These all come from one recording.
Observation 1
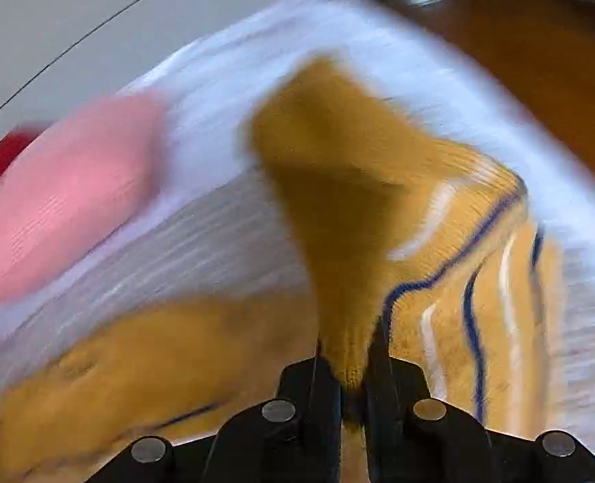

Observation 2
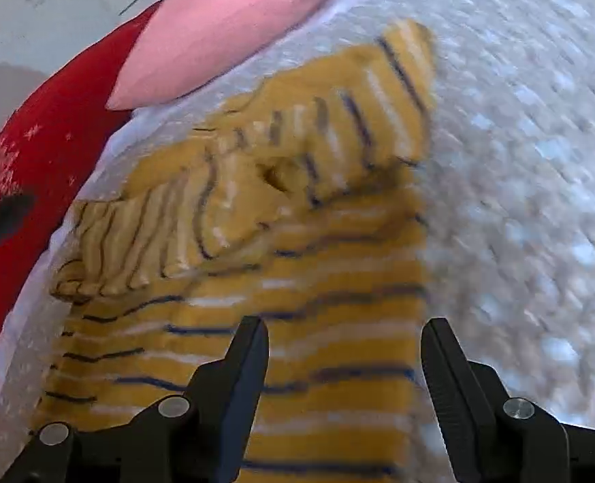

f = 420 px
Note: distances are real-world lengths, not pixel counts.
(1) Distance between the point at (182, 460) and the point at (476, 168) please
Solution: 218 mm
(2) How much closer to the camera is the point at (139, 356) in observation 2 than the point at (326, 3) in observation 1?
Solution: 617 mm
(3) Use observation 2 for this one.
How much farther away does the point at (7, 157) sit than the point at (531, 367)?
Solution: 490 mm
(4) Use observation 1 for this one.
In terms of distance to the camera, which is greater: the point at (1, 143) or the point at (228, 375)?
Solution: the point at (1, 143)
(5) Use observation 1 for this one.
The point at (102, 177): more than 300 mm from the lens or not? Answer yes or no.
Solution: yes
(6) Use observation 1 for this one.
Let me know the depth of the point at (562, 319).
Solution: 228 mm
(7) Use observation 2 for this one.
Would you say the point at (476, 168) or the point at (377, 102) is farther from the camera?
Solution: the point at (377, 102)
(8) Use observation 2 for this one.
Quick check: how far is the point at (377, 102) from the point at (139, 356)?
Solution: 250 mm
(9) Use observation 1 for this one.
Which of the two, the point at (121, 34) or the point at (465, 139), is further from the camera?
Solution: the point at (121, 34)
